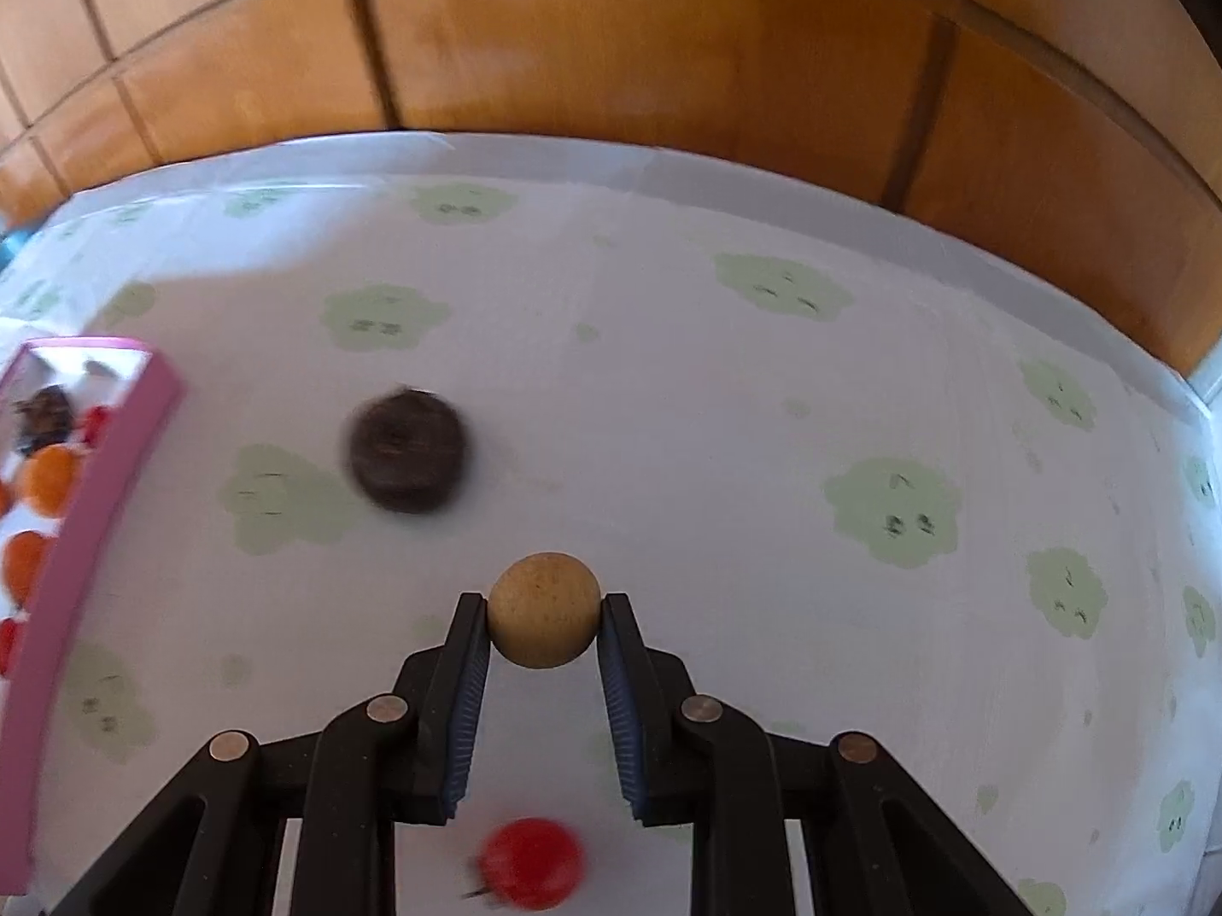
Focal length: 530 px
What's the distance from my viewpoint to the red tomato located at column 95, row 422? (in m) roughly 0.186 m
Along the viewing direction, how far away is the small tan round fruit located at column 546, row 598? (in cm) roughly 11.0 cm
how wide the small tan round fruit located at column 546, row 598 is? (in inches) roughly 1.0 in
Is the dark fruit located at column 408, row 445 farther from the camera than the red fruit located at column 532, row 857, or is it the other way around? the dark fruit
